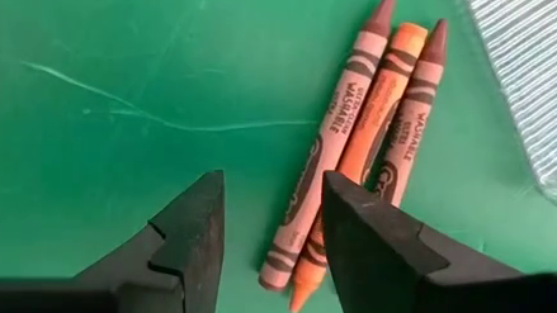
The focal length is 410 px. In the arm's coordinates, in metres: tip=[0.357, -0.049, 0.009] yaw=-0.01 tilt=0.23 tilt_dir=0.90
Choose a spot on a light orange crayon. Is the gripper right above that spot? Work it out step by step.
Light orange crayon: pixel (401, 56)
Going straight down, the gripper lands at: (270, 177)
Offset right in the picture ≈ 0.038 m
Offset up in the picture ≈ 0.036 m
Picture right, in the arm's axes = (cos(yaw), sin(yaw)) = (cos(-0.01), sin(-0.01)) = (1.000, -0.010)
Picture up, in the arm's axes = (-sin(yaw), cos(yaw)) = (0.010, 1.000)
Move = offset right × picture right + offset up × picture up = 0.038 × (1.000, -0.010) + 0.036 × (0.010, 1.000) = (0.038, 0.036) m
New position = tip + move = (0.357, -0.049) + (0.038, 0.036) = (0.395, -0.013) m
Length of the move = √(0.038² + 0.036²) = 0.052 m
Lined up (within 0.02 m)? 0.052 ≥ 0.02, so no
